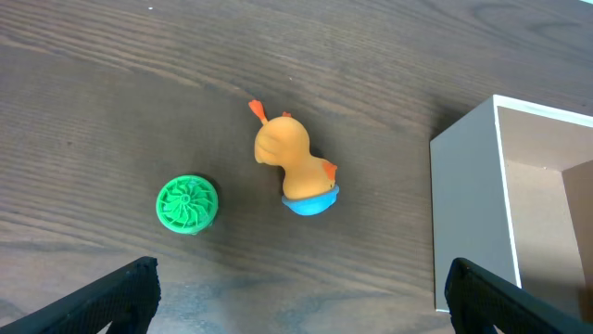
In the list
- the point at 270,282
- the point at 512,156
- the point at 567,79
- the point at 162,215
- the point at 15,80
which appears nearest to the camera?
the point at 162,215

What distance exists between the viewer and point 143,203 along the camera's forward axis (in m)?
0.279

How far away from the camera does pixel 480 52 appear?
431 mm

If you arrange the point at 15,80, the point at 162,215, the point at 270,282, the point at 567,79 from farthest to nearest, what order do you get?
the point at 567,79, the point at 15,80, the point at 270,282, the point at 162,215

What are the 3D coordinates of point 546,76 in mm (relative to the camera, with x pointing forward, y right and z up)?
(440, 366, 134)

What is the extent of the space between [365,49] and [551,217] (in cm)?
30.3

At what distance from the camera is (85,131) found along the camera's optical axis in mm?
292

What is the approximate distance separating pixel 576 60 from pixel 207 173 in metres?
0.576

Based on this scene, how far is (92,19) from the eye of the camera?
1.108 feet

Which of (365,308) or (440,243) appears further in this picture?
(440,243)

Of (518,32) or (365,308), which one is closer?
(365,308)

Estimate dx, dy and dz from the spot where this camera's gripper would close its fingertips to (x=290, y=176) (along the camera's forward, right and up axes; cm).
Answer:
(17.8, -0.6, 2.5)

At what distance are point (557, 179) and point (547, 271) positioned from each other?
120mm

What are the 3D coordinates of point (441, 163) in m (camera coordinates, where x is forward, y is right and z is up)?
(0.326, 0.155, 0.004)

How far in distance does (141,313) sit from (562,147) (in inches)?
16.23

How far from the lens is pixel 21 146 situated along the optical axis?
0.908 feet

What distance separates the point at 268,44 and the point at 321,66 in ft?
0.234

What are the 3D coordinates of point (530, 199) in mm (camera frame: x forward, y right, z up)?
(354, 275, -39)

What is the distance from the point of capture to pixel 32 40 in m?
0.316

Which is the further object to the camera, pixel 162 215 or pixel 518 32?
pixel 518 32

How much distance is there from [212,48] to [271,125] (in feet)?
0.478

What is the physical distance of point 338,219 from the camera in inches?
12.11

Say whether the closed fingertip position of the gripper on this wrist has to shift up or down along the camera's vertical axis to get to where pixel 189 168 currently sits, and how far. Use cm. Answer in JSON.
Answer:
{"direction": "up", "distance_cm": 3.3}

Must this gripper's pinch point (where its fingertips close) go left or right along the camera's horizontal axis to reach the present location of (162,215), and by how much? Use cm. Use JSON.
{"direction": "left", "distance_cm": 11.4}

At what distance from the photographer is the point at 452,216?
0.948ft

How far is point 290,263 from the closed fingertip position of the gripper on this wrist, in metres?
0.198

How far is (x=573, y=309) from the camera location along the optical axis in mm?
316
